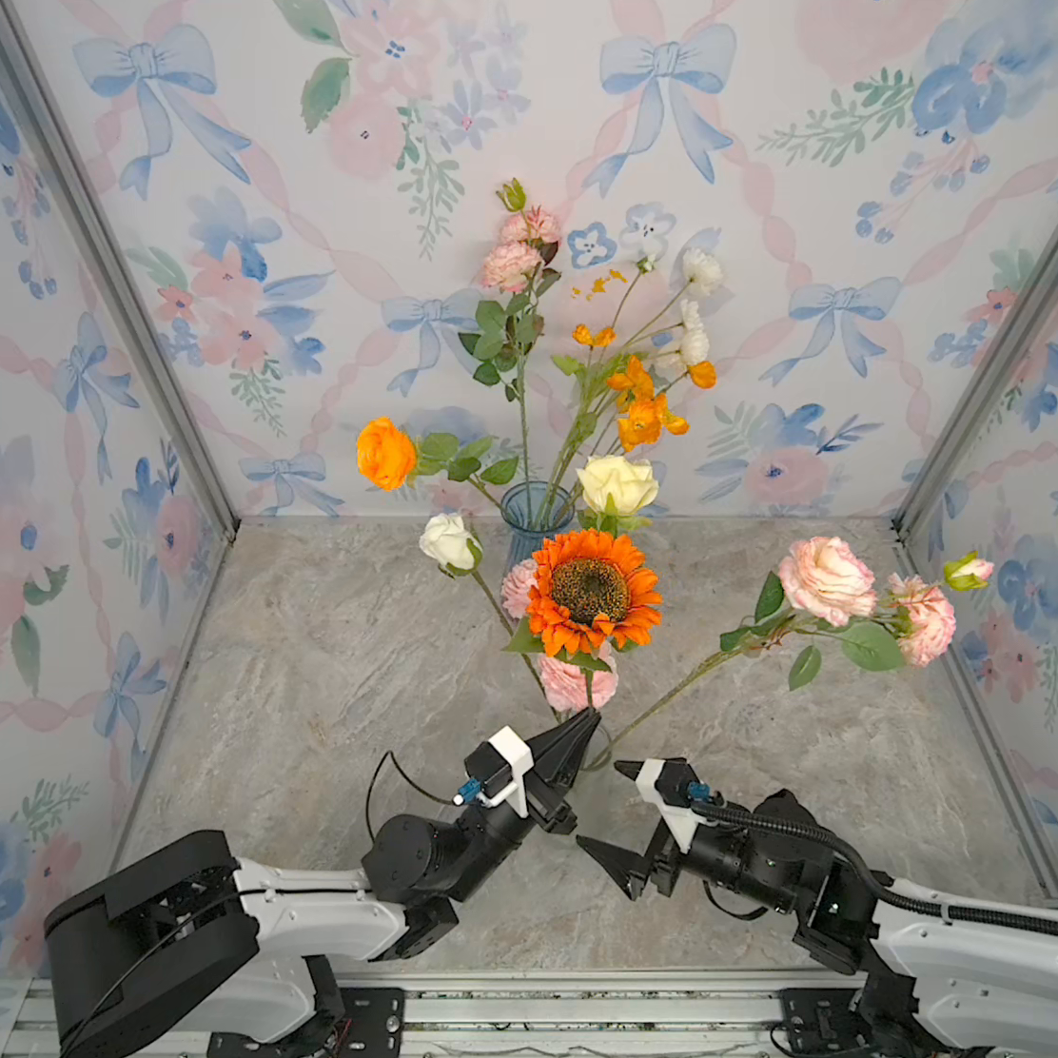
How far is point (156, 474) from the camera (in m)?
1.056
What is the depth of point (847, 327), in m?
0.993
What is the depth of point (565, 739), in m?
0.632
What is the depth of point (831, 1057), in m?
0.734
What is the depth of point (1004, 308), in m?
0.968
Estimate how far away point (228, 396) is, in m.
1.074
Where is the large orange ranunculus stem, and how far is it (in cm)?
(390, 460), 72.0 cm
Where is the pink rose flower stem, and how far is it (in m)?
(505, 329), 0.890 m
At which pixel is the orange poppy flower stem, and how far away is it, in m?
(644, 414), 0.834 m
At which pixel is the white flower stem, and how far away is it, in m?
(688, 340), 0.864 m
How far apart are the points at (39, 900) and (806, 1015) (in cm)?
85.1
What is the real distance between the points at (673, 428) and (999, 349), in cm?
53.9
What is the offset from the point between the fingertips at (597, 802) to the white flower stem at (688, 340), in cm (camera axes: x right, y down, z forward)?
12.3, -52.8, 11.8
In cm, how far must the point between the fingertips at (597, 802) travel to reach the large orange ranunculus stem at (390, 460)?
41.4
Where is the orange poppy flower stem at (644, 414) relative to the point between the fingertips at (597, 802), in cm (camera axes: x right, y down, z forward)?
6.5, -43.0, 8.8
